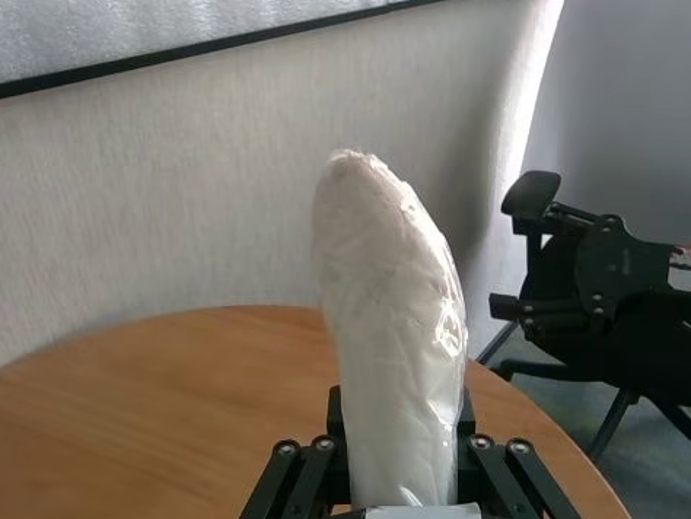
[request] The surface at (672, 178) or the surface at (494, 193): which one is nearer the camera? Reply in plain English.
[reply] In this photo, of the surface at (672, 178) and the surface at (494, 193), the one closer to the camera is the surface at (672, 178).
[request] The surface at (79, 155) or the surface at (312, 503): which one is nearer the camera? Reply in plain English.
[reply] In this photo, of the surface at (79, 155) and the surface at (312, 503), the one closer to the camera is the surface at (312, 503).
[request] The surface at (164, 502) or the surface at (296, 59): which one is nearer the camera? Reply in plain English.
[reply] In this photo, of the surface at (164, 502) and the surface at (296, 59), the one closer to the camera is the surface at (164, 502).
